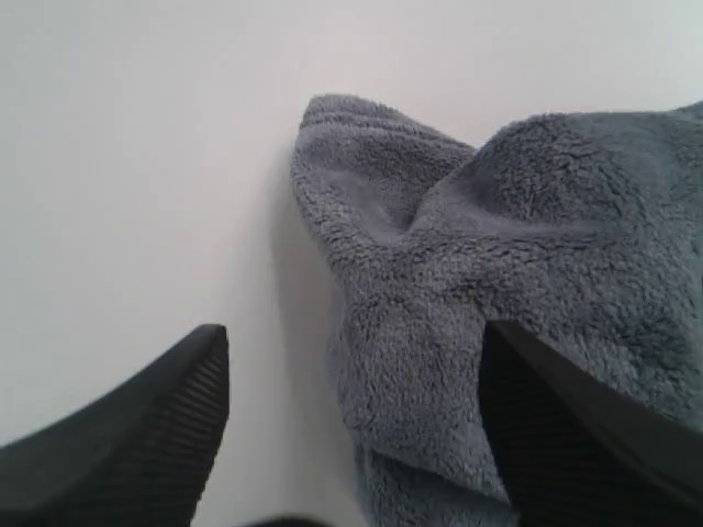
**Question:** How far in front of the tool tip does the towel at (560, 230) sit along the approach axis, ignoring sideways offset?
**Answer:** 0.042 meters

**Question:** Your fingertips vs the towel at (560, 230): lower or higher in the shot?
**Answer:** lower

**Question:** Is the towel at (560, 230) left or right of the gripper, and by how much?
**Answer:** right by 0.057 meters

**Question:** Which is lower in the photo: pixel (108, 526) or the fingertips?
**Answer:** pixel (108, 526)

